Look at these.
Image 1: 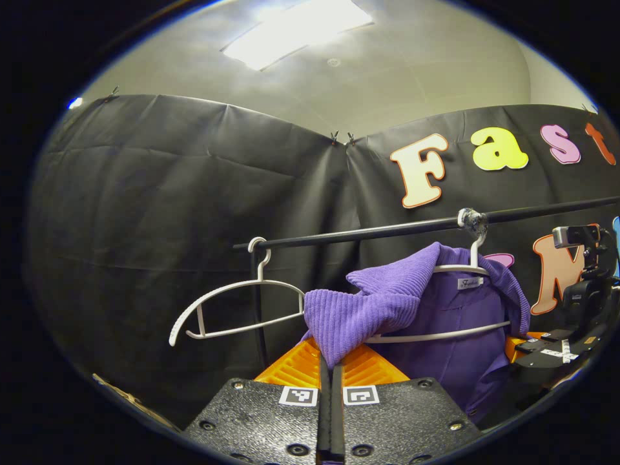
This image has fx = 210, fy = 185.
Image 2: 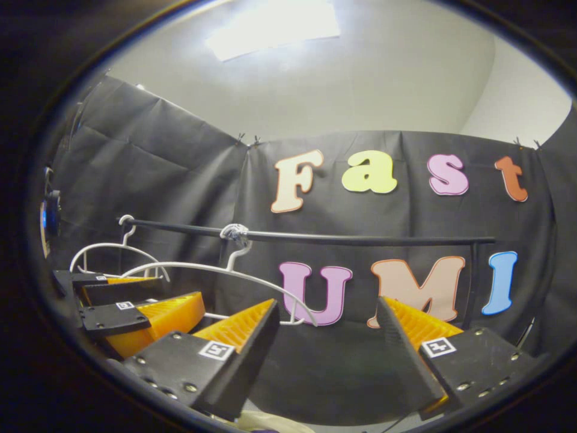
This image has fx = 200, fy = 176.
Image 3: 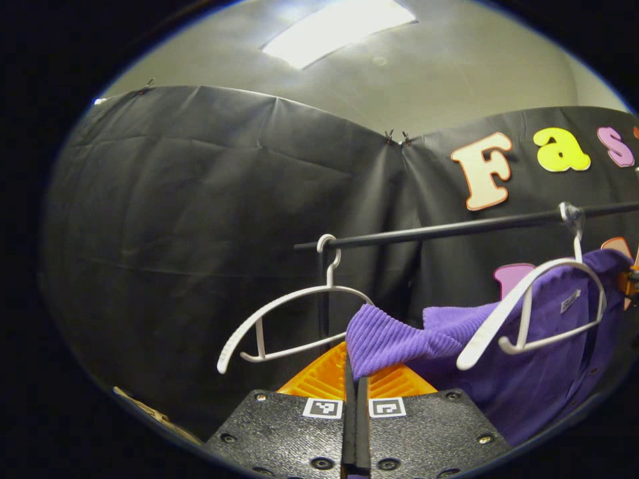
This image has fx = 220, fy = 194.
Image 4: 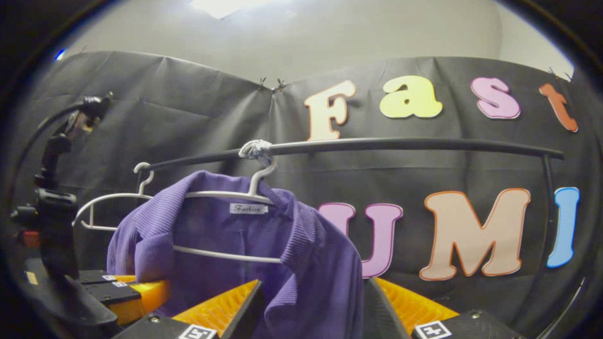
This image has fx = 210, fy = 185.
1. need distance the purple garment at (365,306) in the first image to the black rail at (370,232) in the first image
16.9 centimeters
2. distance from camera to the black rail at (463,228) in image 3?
20.3 centimeters
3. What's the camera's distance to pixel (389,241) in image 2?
28.1 centimeters
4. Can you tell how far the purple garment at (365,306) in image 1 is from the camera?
11.5 centimeters
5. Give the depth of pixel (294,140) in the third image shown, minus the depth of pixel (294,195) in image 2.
-28.3 centimeters
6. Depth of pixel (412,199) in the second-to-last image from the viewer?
84.0 centimeters
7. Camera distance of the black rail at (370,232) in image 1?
26.9 centimeters
